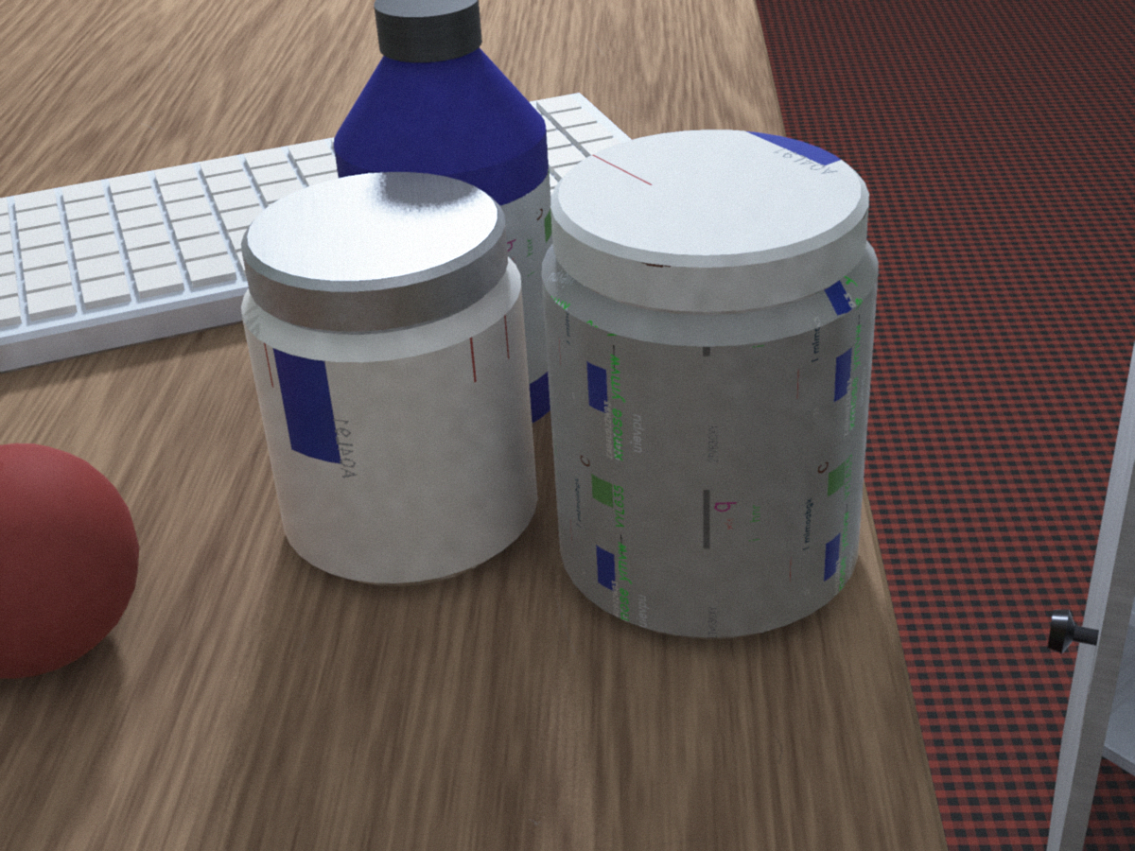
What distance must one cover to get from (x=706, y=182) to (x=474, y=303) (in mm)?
66

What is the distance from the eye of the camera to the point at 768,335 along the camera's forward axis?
329 mm

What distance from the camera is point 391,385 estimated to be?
366 millimetres

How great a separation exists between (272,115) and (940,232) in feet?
5.676

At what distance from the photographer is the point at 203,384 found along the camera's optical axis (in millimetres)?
505

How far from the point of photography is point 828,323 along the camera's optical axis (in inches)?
13.17

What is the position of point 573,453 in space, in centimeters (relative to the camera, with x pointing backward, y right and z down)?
(-36.8, 0.2, 0.7)

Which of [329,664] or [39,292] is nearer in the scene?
[329,664]

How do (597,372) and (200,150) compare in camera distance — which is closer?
(597,372)

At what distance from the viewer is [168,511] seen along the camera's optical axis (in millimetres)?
444

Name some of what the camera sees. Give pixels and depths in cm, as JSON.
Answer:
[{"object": "jar", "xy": [709, 378], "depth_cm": 33.3}]

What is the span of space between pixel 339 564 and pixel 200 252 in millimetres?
198

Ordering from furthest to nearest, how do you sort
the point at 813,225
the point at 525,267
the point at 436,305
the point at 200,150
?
the point at 200,150 > the point at 525,267 > the point at 436,305 > the point at 813,225

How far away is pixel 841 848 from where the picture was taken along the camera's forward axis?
324mm

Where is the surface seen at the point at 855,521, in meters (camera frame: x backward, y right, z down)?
(-0.383, 0.075, 0.025)

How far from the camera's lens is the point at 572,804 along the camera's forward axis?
0.339 metres

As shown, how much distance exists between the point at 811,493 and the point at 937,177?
2.208 m

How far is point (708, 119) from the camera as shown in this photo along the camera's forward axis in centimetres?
68.3
